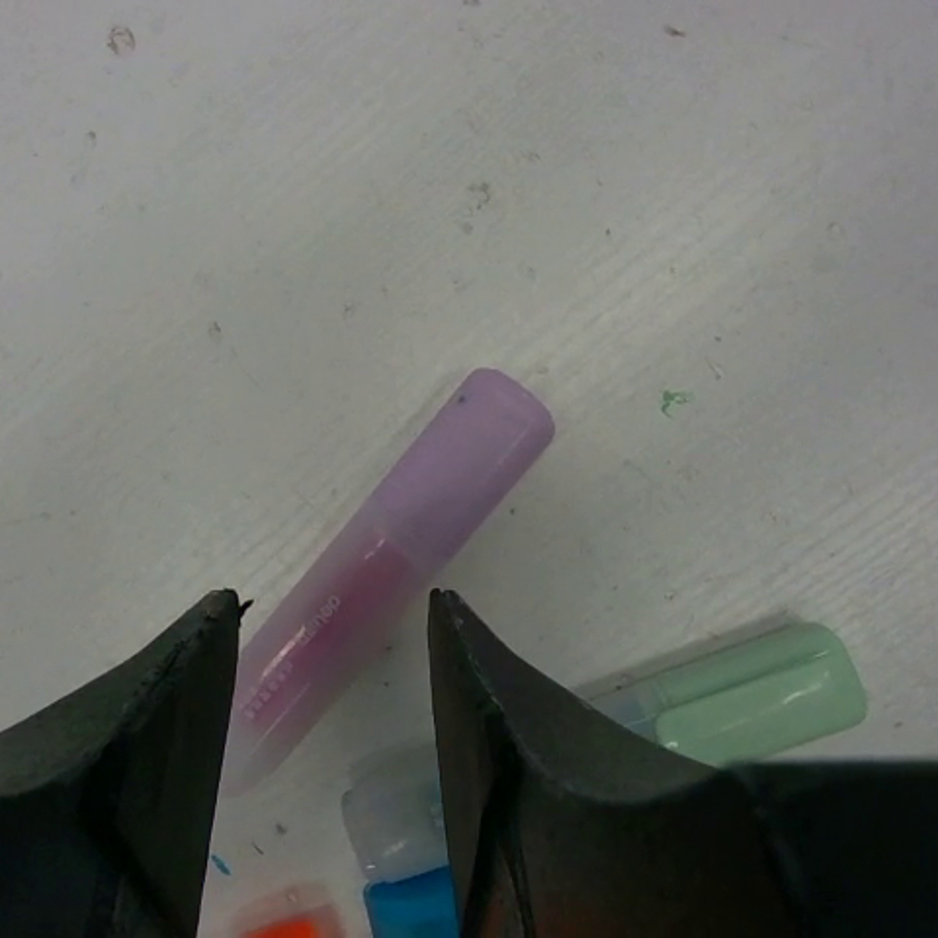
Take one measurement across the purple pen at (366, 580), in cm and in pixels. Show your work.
Physical size ≈ 2.3 cm
Opposite edges: (328, 548), (403, 610)
Size in pixels = √((403 − 328)² + (610 − 548)²) = 97 px
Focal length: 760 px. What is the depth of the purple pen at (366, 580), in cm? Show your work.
Distance = focal length × physical size / size in pixels = 760 × 2.3 / 97 = 18.0 cm
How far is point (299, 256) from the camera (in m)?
0.19
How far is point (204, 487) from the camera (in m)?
0.19
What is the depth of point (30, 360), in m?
0.20
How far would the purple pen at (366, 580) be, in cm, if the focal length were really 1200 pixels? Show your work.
Distance = focal length × physical size / size in pixels = 1200 × 2.3 / 97 = 28.5 cm
